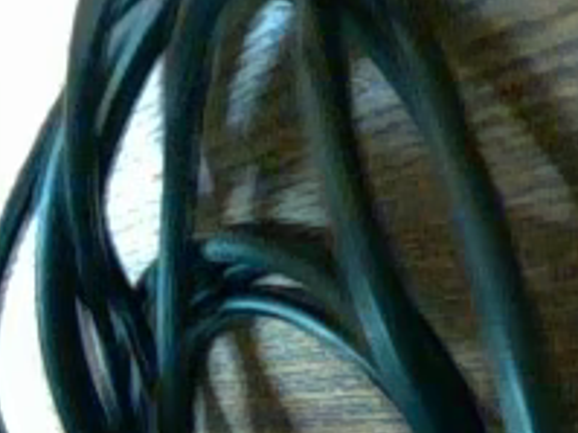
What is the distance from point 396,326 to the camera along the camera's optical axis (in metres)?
0.09

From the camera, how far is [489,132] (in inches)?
3.41

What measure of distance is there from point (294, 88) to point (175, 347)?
40 millimetres

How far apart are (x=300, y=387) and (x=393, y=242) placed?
30 millimetres

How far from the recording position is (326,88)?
9.6cm

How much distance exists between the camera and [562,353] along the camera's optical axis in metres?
0.09

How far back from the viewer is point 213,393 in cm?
13.7

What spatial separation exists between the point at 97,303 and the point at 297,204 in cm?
3.5

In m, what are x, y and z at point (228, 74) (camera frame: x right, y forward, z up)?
(-0.006, 0.114, 0.016)

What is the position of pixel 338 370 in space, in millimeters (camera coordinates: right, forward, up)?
(6, 113, -18)

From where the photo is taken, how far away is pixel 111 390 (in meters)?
0.13

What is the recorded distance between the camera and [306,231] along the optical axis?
0.361 ft

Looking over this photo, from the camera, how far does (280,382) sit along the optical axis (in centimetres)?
12.3

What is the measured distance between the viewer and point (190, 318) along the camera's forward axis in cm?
12.5

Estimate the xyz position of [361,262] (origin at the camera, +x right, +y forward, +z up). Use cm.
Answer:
(0.7, 9.3, -0.5)
